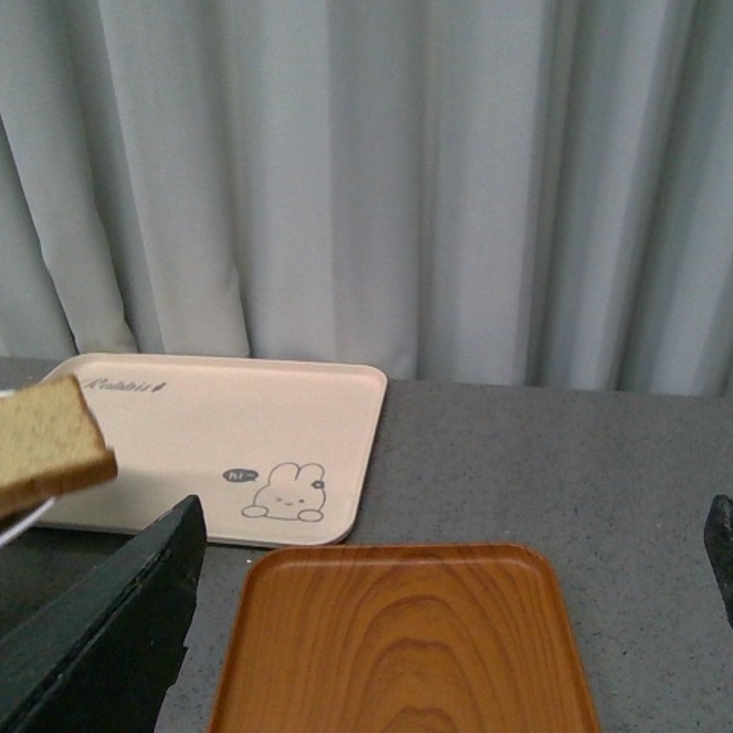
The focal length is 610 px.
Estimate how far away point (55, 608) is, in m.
0.072
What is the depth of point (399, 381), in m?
0.697
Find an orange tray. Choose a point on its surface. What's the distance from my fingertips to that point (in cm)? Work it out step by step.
Where the fingertips would meet: pixel (440, 510), depth ~ 10.0 cm
Orange tray: pixel (397, 637), depth ~ 40.5 cm
Ahead = object depth - fingertip depth = 40.5 - 10.0 = 30.5 cm
Right of the fingertips ~ -0.5 cm
Down from the fingertips ~ 15.4 cm
Total distance = sqrt(ahead**2 + right**2 + down**2) = sqrt(30.5**2 + (-0.5)**2 + 15.4**2) = 34.2 cm
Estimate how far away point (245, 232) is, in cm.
63.7
